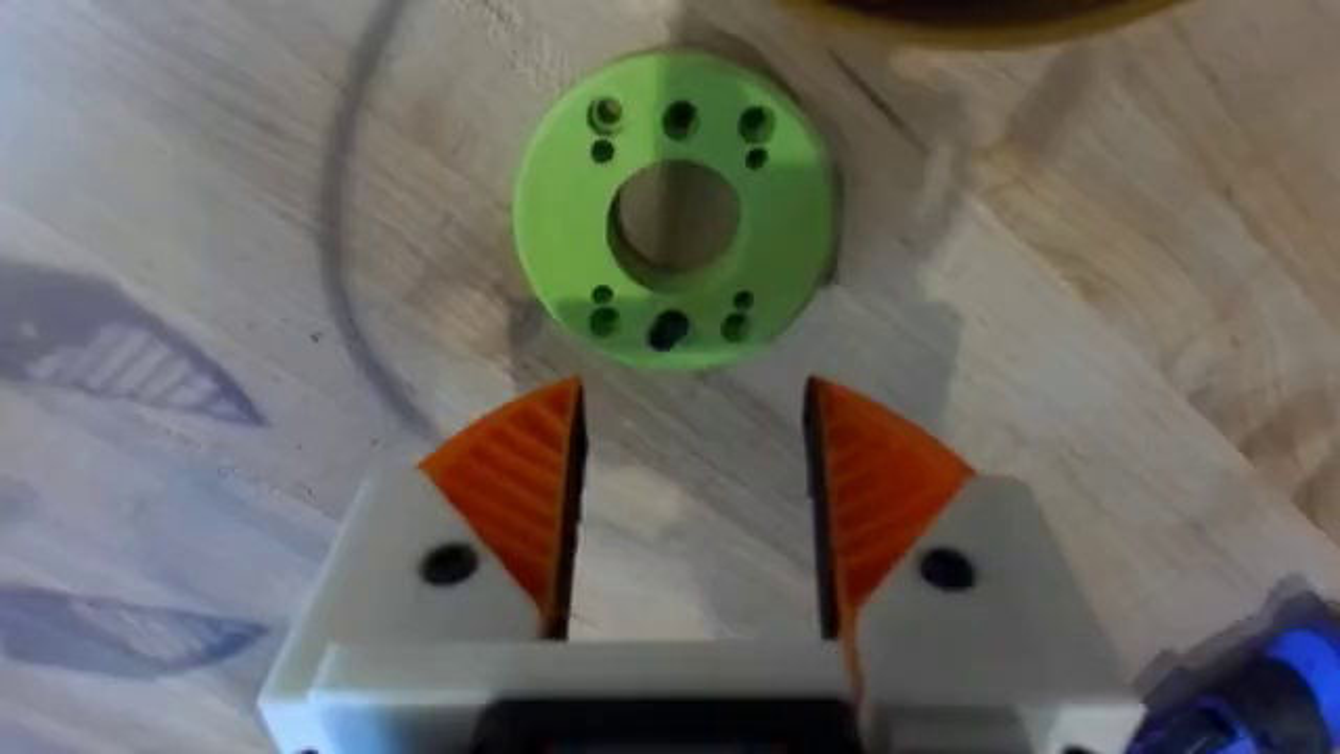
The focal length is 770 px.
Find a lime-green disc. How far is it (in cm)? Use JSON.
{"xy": [673, 105], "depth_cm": 19.7}
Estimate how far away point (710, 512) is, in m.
0.277
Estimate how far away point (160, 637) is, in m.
0.304
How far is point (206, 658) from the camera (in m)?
0.310
